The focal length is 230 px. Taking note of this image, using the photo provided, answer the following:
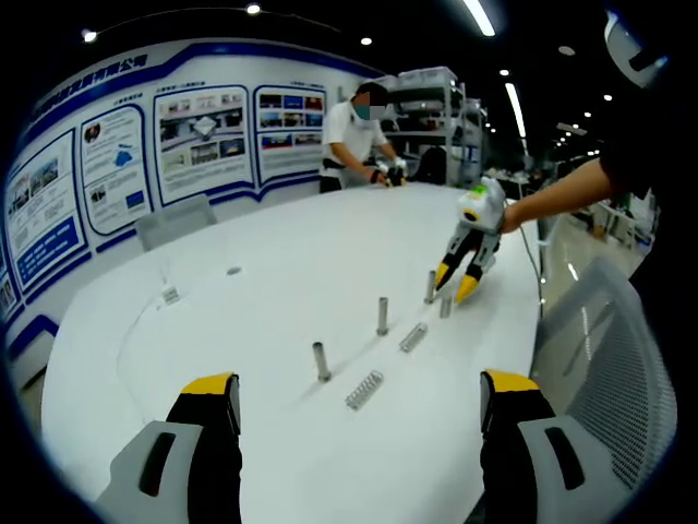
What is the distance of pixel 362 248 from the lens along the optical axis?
58.9cm

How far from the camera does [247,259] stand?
0.56 meters

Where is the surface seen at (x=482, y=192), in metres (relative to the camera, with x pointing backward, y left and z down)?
(-0.303, -0.194, -0.115)

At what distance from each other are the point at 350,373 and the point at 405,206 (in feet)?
2.85

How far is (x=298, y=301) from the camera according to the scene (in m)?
0.40

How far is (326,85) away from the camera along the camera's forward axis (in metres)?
2.20

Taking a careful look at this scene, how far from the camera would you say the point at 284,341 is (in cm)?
30.9

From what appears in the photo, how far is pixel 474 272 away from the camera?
13.22 inches

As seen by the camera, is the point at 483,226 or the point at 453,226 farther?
the point at 453,226

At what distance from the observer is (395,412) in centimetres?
21.0

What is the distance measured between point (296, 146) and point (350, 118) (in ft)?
3.97

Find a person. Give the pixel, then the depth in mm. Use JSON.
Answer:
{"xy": [356, 131], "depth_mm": 1376}

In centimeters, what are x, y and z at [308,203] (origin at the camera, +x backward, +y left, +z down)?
(-112.0, 24.0, -32.3)

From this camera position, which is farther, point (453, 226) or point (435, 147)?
point (435, 147)

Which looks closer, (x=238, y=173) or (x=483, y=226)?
(x=483, y=226)

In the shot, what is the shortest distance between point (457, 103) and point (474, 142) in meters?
0.89

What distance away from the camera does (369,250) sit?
0.58 metres

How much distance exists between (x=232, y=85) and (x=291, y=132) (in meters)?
0.89
